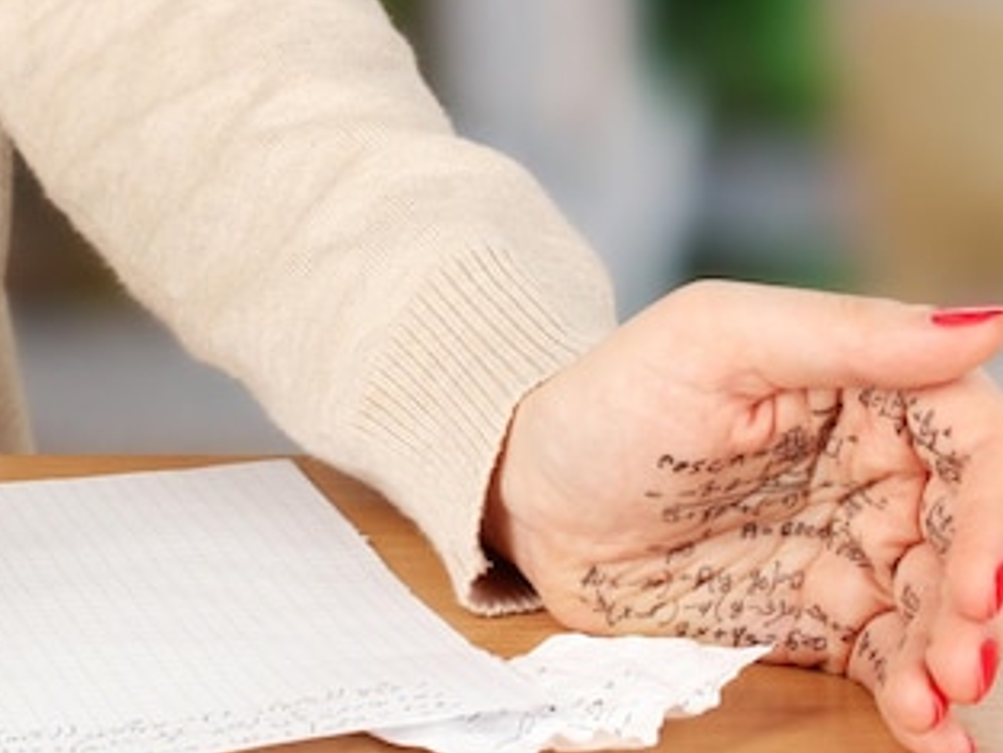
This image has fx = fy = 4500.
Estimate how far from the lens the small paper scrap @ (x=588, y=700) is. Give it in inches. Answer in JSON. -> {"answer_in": 38.9}
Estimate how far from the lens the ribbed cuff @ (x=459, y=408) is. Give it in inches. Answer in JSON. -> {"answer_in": 42.4}
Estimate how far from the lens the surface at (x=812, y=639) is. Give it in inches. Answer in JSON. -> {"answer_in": 40.4}
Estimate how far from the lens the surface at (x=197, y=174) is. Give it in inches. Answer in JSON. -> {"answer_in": 47.3}
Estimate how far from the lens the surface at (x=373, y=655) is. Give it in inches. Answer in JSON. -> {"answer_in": 40.2}
